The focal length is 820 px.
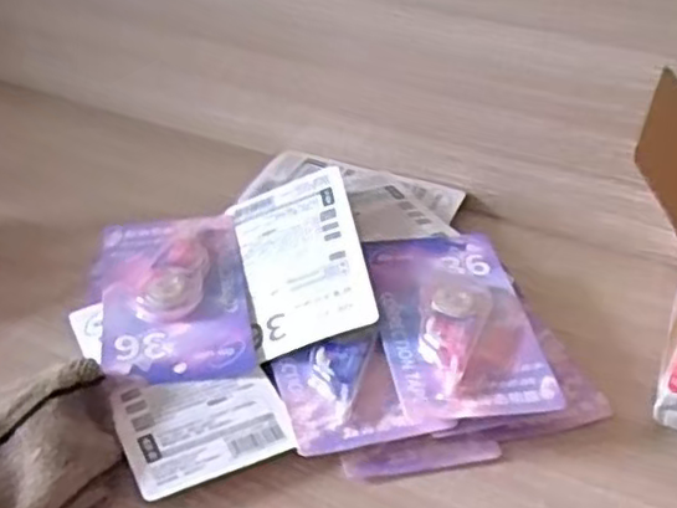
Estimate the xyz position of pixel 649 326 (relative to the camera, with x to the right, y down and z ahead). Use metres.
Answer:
(0.215, 0.050, 0.582)

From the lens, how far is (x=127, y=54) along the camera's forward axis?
813 millimetres

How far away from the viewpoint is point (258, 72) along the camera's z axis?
0.71 metres

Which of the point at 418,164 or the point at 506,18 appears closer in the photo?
the point at 506,18

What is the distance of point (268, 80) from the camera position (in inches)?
27.85

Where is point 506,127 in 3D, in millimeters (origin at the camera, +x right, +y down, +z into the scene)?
(128, -97, 638)

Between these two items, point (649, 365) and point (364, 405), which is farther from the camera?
point (649, 365)

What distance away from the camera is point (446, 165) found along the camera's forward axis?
2.209 ft

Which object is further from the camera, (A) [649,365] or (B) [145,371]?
(A) [649,365]

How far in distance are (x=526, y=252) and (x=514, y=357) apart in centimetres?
17.1

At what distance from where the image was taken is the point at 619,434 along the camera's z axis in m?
0.51

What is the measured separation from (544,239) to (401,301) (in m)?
0.19

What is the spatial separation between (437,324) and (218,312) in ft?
0.47

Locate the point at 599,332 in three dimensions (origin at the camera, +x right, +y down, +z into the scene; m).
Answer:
(0.180, 0.054, 0.576)

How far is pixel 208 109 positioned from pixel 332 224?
260 millimetres

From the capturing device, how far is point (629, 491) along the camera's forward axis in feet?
1.55

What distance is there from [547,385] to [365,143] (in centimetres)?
27.9

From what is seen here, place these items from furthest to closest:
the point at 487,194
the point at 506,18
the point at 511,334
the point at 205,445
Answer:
the point at 487,194 → the point at 506,18 → the point at 511,334 → the point at 205,445

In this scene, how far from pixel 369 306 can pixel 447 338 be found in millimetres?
52

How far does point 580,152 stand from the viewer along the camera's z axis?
2.067 ft

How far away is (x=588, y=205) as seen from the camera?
653 mm

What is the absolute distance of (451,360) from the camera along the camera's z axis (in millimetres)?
491

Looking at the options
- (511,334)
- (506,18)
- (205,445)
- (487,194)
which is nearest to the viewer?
(205,445)
